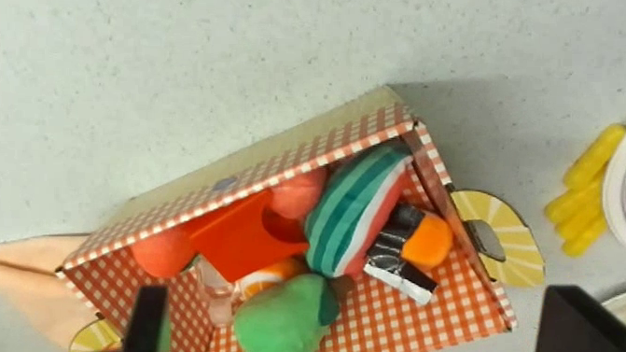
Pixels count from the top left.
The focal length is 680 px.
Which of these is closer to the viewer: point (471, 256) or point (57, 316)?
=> point (471, 256)
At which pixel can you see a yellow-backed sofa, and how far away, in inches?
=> not found
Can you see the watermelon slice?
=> yes
